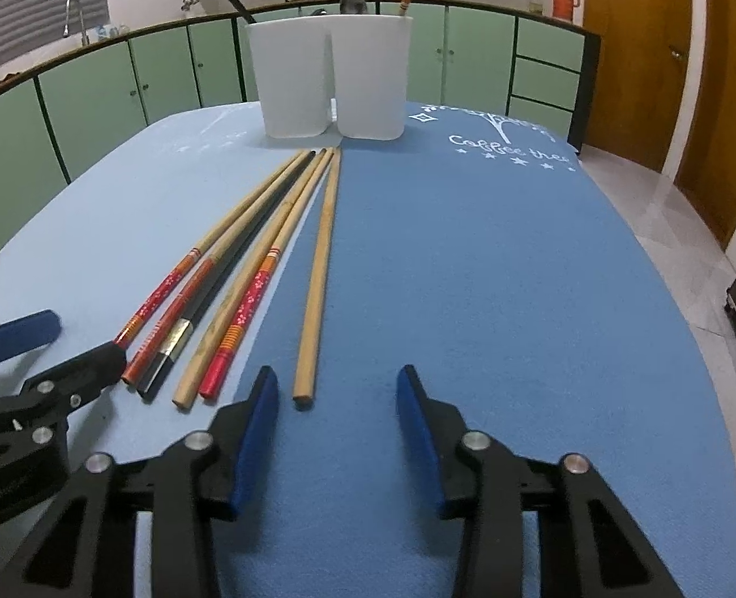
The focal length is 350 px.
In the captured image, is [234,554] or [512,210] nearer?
[234,554]

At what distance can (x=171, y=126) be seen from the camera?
37.9 centimetres

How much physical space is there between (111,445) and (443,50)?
6.488 ft

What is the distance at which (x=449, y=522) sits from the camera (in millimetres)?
92

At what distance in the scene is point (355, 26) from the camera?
0.733 ft

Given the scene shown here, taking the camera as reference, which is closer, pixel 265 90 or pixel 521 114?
pixel 265 90

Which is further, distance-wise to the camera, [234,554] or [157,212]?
[157,212]

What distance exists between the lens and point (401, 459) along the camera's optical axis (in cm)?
10.7

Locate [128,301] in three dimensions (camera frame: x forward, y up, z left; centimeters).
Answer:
(15.4, -0.2, 12.8)

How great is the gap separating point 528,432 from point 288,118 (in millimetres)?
319

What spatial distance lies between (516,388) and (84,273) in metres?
0.252

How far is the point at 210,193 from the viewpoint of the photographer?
233mm

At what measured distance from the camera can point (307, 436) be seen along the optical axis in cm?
11.2

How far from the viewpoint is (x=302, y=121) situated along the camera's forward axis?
0.983 ft

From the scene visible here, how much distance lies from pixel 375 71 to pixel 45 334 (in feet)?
1.031

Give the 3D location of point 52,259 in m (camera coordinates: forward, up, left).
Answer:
(0.182, 0.029, 0.239)

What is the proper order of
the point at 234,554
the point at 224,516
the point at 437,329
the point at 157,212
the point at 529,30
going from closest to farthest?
the point at 224,516, the point at 234,554, the point at 437,329, the point at 157,212, the point at 529,30

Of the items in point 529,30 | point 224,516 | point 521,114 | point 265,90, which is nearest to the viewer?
point 224,516

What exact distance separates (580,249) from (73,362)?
10.76 inches

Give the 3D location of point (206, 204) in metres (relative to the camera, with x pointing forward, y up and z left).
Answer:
(0.222, 0.068, 0.114)

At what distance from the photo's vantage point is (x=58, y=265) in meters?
0.177

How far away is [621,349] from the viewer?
13.9 cm

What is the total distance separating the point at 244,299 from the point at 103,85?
160.1 cm
